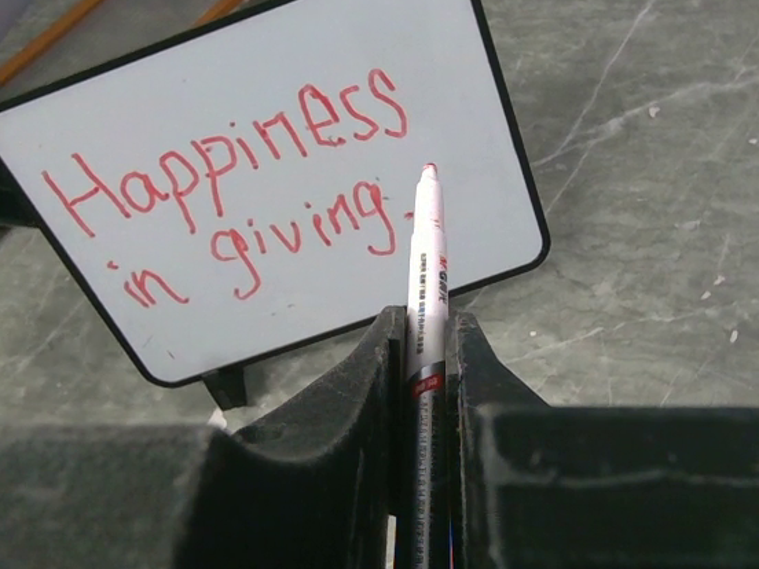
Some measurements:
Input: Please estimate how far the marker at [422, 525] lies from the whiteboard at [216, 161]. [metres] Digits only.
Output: 0.31
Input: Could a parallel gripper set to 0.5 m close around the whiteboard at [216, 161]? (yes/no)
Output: yes
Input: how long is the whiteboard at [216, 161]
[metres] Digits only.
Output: 0.30
